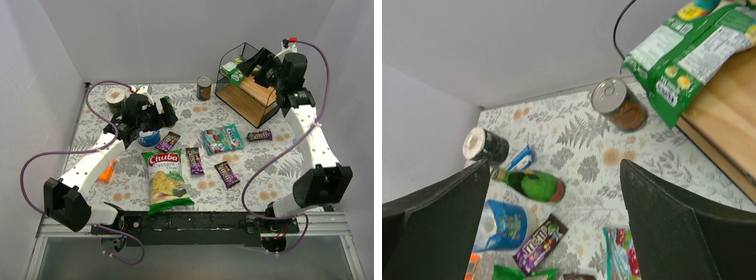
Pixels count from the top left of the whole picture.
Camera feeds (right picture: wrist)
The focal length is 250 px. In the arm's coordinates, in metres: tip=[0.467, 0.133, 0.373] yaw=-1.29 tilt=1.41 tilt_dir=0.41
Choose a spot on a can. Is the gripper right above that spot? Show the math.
Can: at (619, 105)
Where the gripper would land: (693, 225)
Error right in the picture ≈ -0.051 m
Error up in the picture ≈ 0.197 m
Picture right, in the arm's axes = (cos(yaw), sin(yaw)) = (cos(-1.29), sin(-1.29)) = (0.277, -0.961)
Picture up, in the arm's axes = (-sin(yaw), cos(yaw)) = (0.961, 0.277)
Move = error right * picture right + error up * picture up = -0.051 * (0.277, -0.961) + 0.197 * (0.961, 0.277) = (0.175, 0.104) m
Goal = tip + move = (0.467, 0.133) + (0.175, 0.104) = (0.642, 0.237) m
Distance to move = sqrt(0.175^2 + 0.104^2) = 0.204 m
Lined up (within 0.02 m)? 0.204 >= 0.02, so no
